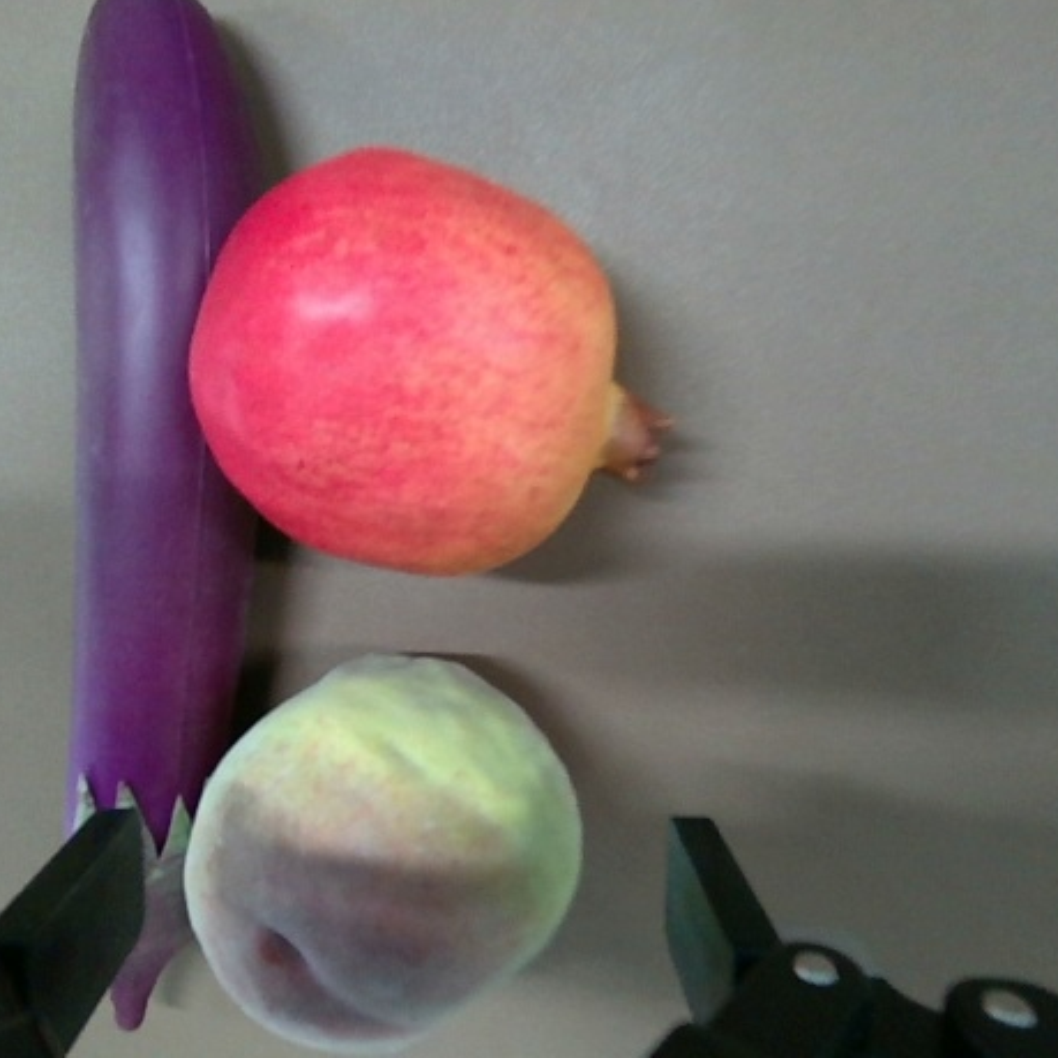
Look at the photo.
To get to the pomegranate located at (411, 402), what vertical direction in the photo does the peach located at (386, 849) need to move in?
up
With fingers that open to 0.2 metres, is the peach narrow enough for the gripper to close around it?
yes
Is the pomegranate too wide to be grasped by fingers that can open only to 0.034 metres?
yes
